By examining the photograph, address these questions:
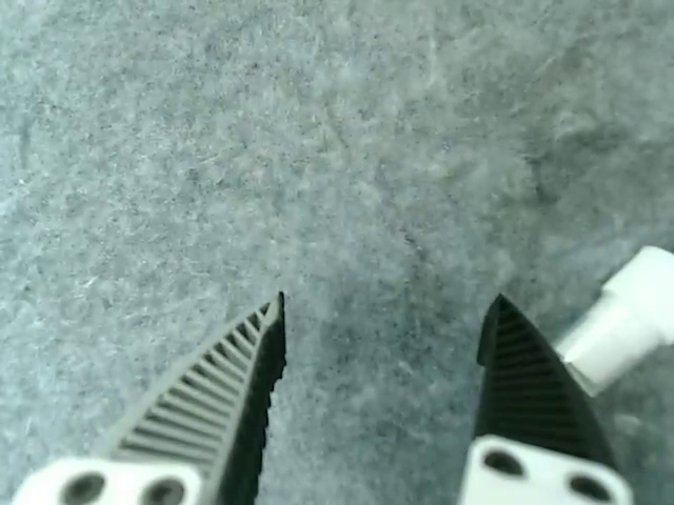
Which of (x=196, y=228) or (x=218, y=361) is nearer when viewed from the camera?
(x=218, y=361)

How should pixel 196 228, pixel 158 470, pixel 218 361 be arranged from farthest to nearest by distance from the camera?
pixel 196 228, pixel 218 361, pixel 158 470

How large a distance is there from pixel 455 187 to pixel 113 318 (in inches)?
4.50

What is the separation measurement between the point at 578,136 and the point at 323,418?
0.11 m

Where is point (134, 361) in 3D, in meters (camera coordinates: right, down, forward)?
(-0.062, 0.032, 0.147)

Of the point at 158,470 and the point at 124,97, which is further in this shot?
the point at 124,97

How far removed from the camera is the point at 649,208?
138 mm

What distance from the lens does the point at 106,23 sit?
6.61 inches

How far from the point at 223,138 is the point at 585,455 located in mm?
131

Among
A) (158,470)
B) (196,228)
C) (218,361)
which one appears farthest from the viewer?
(196,228)

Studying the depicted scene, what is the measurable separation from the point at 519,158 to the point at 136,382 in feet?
0.45

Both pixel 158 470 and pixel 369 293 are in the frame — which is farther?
pixel 369 293

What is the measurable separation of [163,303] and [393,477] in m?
0.09

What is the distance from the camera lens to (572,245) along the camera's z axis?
0.14 metres

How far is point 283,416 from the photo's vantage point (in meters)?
0.14

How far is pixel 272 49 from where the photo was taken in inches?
6.27

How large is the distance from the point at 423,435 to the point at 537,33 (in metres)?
0.13

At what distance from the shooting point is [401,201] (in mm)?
146

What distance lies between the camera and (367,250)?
14.5 centimetres

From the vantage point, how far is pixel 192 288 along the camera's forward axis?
0.488 ft

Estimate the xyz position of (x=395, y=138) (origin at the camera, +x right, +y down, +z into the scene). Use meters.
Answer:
(0.019, -0.037, 0.150)

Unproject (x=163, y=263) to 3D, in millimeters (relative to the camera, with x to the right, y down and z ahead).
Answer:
(-55, 2, 151)

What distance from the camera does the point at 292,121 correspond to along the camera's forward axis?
15.4cm
